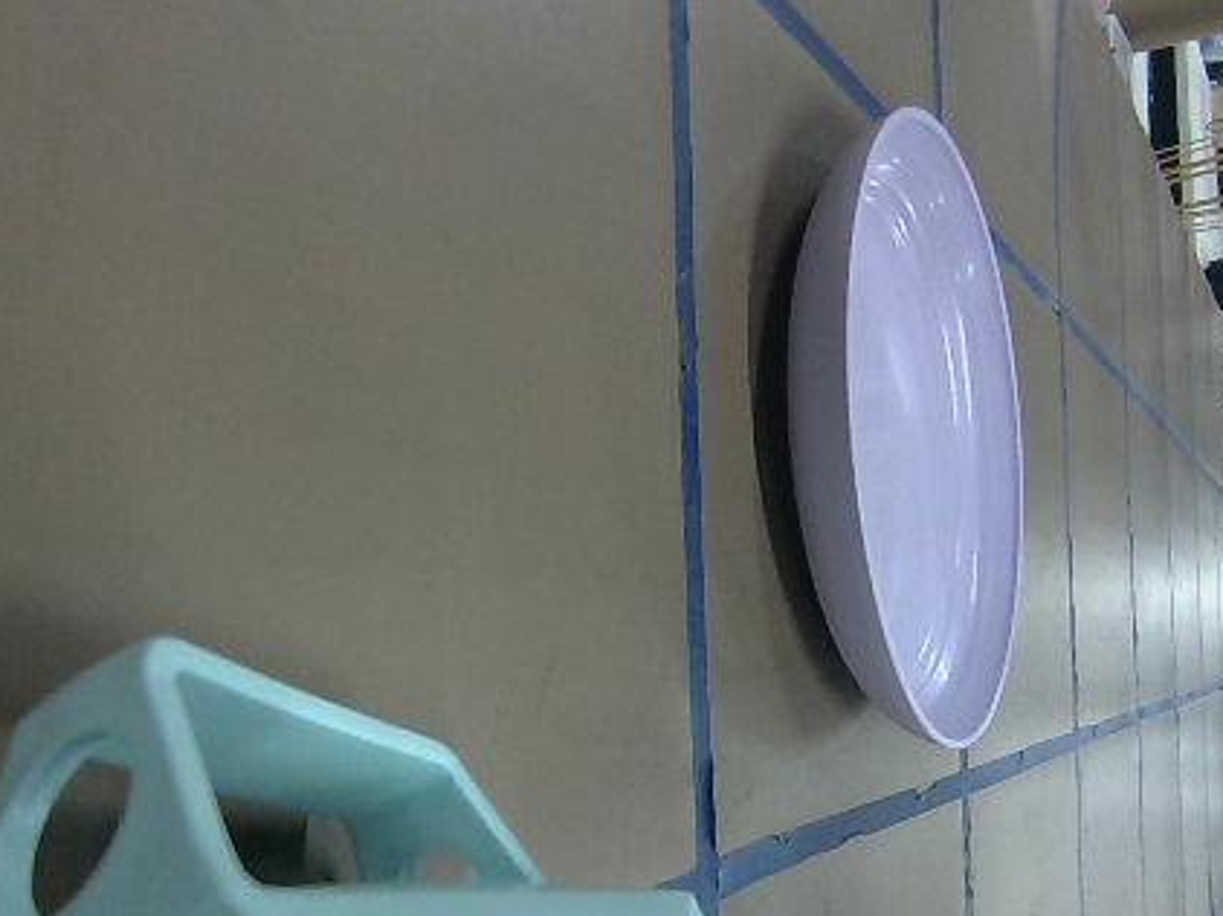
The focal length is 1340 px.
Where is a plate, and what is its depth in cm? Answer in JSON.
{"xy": [899, 337], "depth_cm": 45.3}
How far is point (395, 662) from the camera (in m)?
0.221
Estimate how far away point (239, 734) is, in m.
0.168
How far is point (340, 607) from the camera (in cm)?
21.0
